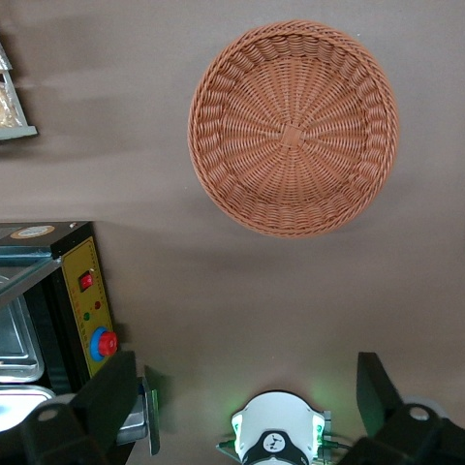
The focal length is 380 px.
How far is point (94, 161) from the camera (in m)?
0.605
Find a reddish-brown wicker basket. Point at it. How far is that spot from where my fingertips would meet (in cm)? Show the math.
Where the fingertips would meet: at (249, 357), depth ≈ 16.3 cm
Reddish-brown wicker basket: at (293, 116), depth ≈ 55.5 cm
Ahead = object depth - fingertip depth = 55.5 - 16.3 = 39.2 cm
Right of the fingertips ≈ 3.5 cm
Down from the fingertips ≈ -23.1 cm
Total distance = √(ahead² + right² + down²) = √(39.2² + 3.5² + (-23.1)²) = 45.6 cm
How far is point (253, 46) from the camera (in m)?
0.493
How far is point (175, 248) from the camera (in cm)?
65.1
